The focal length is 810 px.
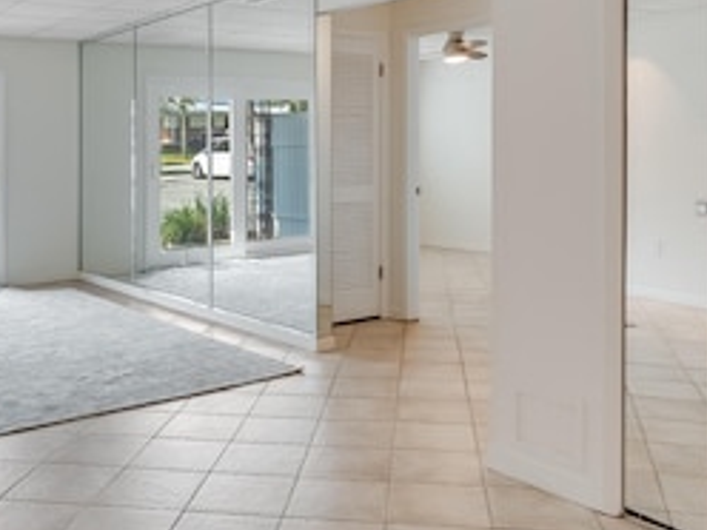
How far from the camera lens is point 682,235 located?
3.32 metres

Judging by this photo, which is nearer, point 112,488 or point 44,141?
point 112,488

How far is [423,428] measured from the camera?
13.9 ft

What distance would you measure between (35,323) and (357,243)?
8.68ft

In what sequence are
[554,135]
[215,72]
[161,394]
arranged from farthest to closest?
1. [215,72]
2. [161,394]
3. [554,135]

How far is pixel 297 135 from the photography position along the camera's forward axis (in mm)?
7116

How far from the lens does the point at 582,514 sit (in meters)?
3.31

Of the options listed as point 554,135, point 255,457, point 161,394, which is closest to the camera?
point 554,135

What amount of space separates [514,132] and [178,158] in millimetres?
5164

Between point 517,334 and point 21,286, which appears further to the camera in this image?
point 21,286

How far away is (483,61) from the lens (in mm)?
9926

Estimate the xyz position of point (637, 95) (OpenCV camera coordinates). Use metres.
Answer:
(1.06, -0.66, 3.10)

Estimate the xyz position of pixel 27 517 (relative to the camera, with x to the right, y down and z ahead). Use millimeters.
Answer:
(-1256, 938, 3174)

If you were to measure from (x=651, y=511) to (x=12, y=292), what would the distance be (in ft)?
20.7

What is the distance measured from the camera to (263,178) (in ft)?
25.5

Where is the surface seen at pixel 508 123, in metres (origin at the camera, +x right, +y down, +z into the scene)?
(0.64, -0.61, 3.41)

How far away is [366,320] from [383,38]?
88.8 inches

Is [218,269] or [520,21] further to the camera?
[218,269]

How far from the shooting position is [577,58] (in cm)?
311

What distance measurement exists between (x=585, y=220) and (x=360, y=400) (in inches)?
77.2

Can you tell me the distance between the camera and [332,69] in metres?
5.99

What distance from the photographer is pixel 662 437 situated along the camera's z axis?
3.42 meters

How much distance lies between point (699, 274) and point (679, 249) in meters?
0.12
